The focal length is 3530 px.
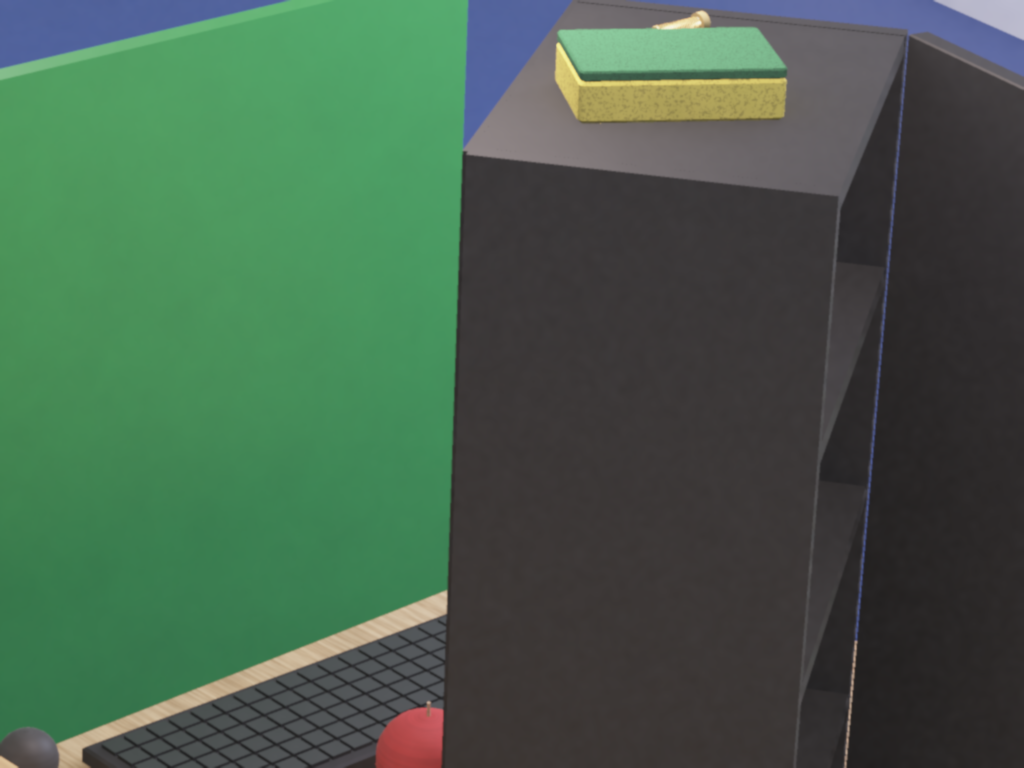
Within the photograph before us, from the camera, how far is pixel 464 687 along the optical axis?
1.959 m

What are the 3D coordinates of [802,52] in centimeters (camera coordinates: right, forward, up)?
(16.6, 202.0, 19.0)

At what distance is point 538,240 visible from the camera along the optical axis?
184.7cm

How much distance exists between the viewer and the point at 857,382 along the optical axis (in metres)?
2.145

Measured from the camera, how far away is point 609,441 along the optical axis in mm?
1882

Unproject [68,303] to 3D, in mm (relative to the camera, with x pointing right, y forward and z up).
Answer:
(-326, 2593, 59)

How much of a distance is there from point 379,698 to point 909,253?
23.40 inches

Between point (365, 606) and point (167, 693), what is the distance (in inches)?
8.27

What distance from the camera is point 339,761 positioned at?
7.915 ft

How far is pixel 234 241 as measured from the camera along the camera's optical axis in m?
2.692

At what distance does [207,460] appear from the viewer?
2.745 metres

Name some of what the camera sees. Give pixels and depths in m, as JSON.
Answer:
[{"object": "keyboard", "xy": [296, 712], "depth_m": 2.468}]

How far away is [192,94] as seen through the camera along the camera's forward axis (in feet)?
8.578

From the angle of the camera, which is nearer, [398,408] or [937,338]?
[937,338]

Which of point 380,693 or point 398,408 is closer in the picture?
point 380,693

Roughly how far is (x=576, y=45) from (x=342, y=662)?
2.446 feet

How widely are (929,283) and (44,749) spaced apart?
698 millimetres

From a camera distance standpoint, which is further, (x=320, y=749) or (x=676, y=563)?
(x=320, y=749)
